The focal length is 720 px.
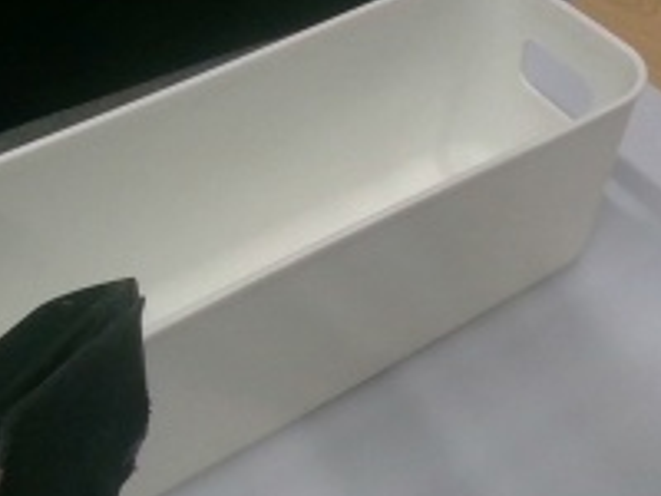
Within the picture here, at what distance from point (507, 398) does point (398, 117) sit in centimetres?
13.1

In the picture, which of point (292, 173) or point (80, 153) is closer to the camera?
point (80, 153)

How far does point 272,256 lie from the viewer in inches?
12.74

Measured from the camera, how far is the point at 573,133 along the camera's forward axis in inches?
8.81

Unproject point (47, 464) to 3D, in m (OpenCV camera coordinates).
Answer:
(-0.026, 0.020, 0.068)

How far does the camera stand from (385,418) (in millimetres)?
269

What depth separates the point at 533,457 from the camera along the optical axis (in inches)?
9.92

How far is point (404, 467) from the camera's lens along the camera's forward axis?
255mm

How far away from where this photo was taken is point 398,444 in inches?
10.29

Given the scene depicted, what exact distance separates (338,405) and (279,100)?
0.390 feet

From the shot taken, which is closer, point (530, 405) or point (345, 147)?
point (530, 405)

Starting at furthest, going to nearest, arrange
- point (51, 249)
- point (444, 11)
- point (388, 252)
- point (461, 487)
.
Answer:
point (444, 11), point (51, 249), point (461, 487), point (388, 252)

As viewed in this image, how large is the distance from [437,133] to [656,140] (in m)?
0.110

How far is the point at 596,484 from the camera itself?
9.56 inches

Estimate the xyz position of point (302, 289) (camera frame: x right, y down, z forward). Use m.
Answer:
(-0.008, 0.012, 0.210)

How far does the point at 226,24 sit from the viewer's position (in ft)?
4.390

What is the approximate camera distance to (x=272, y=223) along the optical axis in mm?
321

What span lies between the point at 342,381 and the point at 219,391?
0.055 meters

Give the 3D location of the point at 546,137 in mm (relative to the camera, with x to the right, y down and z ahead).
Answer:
(67, -34, 220)

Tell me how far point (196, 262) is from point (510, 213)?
0.140 m

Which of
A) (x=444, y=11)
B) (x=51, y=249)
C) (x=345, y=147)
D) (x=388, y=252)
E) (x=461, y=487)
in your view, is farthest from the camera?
(x=345, y=147)

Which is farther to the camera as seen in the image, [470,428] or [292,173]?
[292,173]
